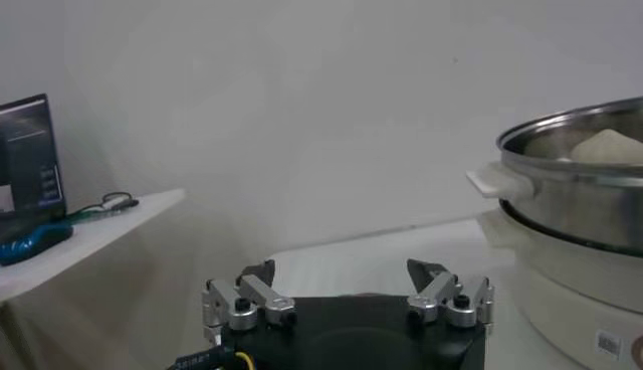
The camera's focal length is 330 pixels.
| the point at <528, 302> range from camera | 37.2 centimetres |
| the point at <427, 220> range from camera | 72.1 centimetres |
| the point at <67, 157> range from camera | 78.2 centimetres |
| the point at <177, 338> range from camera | 88.9 centimetres |
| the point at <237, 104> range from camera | 70.1 centimetres |
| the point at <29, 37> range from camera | 71.7 centimetres |
